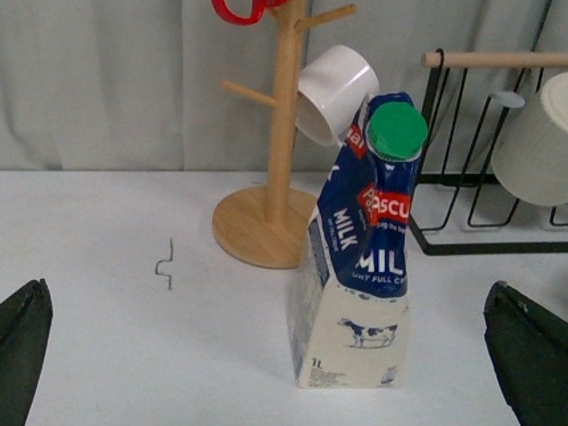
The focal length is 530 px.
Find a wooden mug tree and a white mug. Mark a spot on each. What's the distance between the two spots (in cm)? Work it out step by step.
Wooden mug tree: at (258, 222), depth: about 52.5 cm
White mug: at (335, 82), depth: about 45.8 cm
Gap in the image plane: about 14.0 cm
Depth gap = 52.5 - 45.8 = 6.7 cm
Distance = sqrt(gap in the image plane^2 + depth gap^2) = sqrt(14.0^2 + 6.7^2) = 15.5 cm
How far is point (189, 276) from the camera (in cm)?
48.0
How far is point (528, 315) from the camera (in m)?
0.088
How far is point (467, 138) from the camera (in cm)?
57.8
